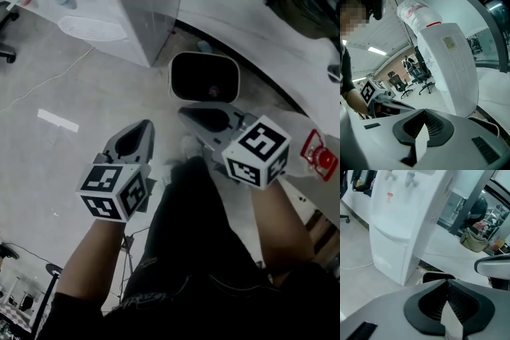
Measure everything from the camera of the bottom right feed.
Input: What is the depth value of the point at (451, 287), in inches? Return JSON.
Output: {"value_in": 3.7}
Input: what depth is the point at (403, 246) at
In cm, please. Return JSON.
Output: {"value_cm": 33.7}
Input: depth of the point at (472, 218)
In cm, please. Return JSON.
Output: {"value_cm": 70.0}
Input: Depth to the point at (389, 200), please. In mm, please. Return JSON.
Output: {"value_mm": 271}
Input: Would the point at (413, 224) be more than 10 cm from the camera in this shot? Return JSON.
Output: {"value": true}
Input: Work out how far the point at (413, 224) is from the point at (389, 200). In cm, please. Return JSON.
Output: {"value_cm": 15.8}
